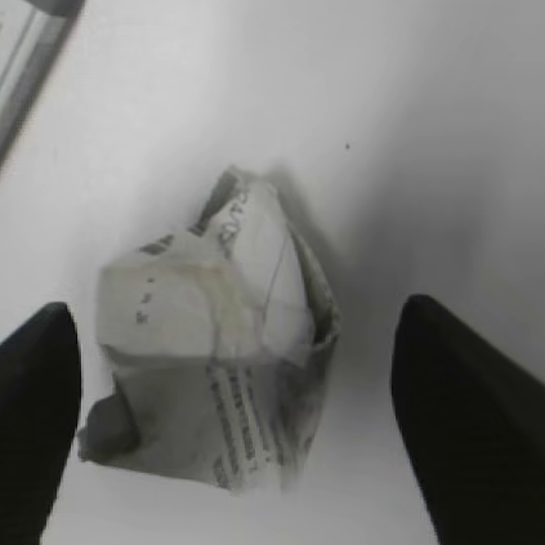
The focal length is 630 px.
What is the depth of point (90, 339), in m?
0.138
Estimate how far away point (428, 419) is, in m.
0.104
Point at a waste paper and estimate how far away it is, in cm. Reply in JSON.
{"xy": [218, 358], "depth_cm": 10.5}
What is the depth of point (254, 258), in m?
0.112
